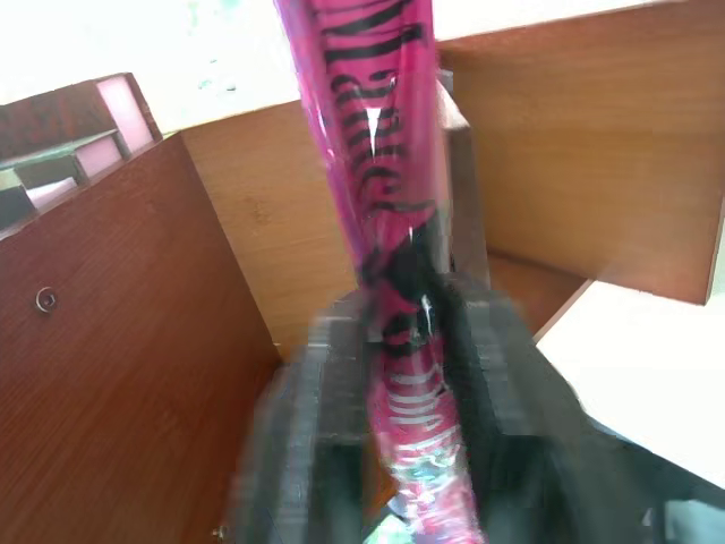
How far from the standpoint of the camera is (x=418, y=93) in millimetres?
75

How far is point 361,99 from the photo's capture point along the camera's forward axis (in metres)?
0.074

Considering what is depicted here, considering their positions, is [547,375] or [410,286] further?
[410,286]

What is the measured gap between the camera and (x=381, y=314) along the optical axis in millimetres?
90

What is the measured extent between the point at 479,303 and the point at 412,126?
1.28 inches

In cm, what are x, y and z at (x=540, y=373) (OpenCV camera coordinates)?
(2.6, 1.4, 6.6)

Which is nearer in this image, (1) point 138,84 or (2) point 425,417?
(2) point 425,417

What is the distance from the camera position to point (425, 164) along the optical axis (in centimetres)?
8.0

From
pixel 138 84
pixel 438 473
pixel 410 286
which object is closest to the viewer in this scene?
pixel 410 286

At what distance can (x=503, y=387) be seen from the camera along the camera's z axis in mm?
64

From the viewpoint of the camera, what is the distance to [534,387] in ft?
0.210

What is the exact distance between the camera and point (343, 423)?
0.200 ft

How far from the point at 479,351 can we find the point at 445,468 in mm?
58

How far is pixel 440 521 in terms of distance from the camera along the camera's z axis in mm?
122

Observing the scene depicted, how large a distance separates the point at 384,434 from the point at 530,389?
5.3cm

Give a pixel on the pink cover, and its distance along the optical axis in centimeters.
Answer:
[378,136], 7.7 centimeters

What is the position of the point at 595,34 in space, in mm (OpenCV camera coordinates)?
(118, -125, 230)

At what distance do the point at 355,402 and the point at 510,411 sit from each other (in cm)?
2.1
